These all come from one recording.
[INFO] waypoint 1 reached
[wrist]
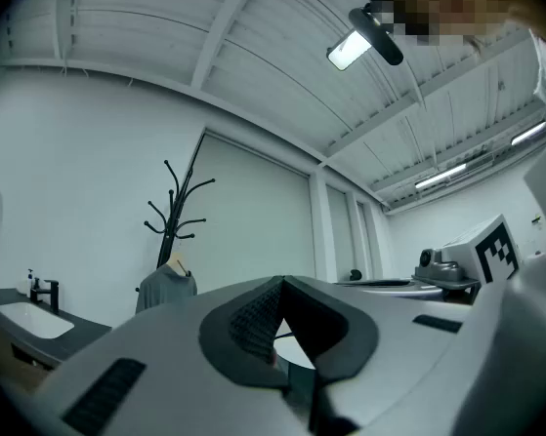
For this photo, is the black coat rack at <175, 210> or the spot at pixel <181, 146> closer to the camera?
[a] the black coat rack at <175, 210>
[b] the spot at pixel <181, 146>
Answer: [a] the black coat rack at <175, 210>
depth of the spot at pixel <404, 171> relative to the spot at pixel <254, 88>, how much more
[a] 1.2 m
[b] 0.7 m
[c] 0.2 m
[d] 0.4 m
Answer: [a] 1.2 m
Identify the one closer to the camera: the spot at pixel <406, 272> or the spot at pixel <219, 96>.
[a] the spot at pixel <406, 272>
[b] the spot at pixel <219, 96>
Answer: [b] the spot at pixel <219, 96>
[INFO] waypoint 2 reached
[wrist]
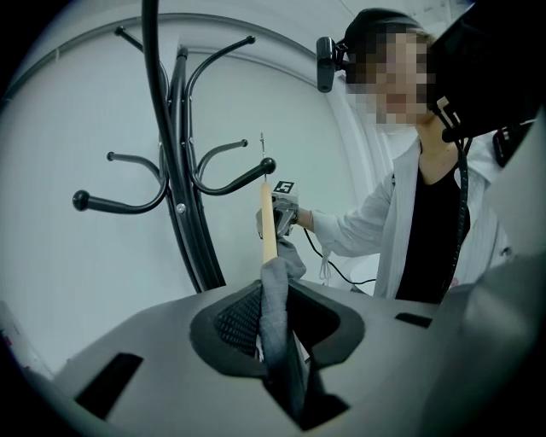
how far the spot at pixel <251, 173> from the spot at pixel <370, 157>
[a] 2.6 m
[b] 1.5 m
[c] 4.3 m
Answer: [a] 2.6 m
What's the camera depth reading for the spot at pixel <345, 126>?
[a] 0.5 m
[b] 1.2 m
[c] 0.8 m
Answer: [b] 1.2 m
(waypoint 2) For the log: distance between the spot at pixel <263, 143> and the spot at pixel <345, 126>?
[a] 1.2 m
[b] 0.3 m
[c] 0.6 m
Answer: [a] 1.2 m
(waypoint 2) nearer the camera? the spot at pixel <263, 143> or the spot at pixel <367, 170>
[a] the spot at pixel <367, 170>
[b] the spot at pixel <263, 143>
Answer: [b] the spot at pixel <263, 143>
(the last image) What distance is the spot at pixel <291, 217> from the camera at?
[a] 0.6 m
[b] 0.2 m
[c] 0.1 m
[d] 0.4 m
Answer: [d] 0.4 m
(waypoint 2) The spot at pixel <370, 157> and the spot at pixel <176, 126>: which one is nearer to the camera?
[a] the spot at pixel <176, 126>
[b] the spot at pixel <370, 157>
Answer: [a] the spot at pixel <176, 126>
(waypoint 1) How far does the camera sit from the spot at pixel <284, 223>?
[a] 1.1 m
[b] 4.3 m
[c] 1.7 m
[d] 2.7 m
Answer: [c] 1.7 m
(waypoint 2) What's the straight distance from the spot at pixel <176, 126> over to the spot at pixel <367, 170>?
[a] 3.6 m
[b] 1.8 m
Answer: [b] 1.8 m
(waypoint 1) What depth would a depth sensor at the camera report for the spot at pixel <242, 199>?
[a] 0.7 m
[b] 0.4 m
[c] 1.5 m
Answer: [c] 1.5 m
